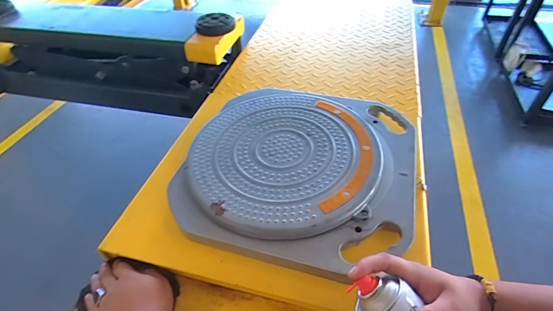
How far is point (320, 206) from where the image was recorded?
46.5cm

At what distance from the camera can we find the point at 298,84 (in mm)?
789

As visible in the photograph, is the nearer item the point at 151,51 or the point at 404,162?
the point at 404,162

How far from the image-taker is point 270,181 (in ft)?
1.660

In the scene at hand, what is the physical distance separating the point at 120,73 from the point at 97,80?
0.085 meters

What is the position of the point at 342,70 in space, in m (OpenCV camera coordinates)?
(0.172, -0.220, 0.819)

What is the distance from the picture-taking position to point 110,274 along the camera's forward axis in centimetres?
47.8

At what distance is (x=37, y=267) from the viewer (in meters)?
1.452

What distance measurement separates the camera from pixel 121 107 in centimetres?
103.2

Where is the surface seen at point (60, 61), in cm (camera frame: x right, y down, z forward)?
(-71.7, -31.1, 105.3)

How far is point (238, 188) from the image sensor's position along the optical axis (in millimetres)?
501

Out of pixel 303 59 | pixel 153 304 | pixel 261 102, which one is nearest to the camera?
pixel 153 304

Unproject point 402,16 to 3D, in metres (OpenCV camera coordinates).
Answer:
(0.408, -0.450, 1.028)

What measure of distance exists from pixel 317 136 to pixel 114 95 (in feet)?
2.485

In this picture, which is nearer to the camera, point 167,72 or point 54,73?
point 167,72

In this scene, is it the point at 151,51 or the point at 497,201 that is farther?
the point at 497,201

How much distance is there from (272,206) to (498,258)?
6.068 ft

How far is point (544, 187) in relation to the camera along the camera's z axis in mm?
1835

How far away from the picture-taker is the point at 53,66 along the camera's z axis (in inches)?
41.90

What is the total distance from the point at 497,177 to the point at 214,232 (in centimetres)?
204.8

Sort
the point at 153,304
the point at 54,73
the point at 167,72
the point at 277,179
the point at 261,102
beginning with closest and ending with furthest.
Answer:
the point at 153,304 → the point at 277,179 → the point at 261,102 → the point at 167,72 → the point at 54,73

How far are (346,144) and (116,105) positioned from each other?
0.818 m

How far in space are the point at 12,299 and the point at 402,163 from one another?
5.733 feet
